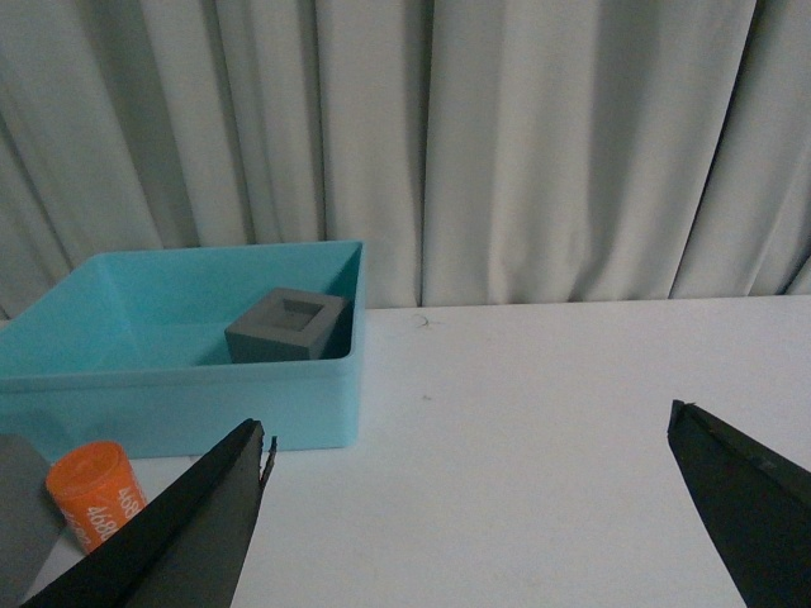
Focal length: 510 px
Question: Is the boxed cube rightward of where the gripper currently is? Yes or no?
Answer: No

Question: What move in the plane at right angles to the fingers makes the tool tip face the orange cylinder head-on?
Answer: Left: 20.2cm, down: 18.2cm

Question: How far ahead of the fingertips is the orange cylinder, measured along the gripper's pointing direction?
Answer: 13.8cm

